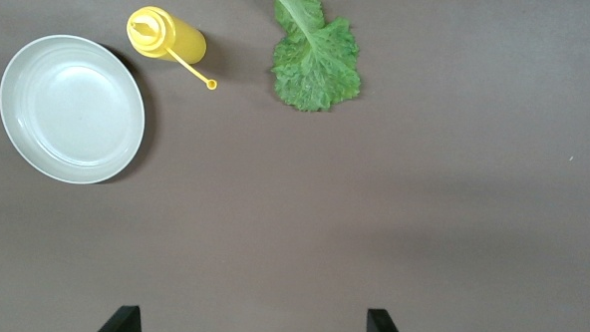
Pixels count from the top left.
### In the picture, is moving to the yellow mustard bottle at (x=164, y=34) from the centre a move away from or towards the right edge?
away from

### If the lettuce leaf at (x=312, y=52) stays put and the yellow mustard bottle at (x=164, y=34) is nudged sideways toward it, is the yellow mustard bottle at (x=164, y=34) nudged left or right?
right

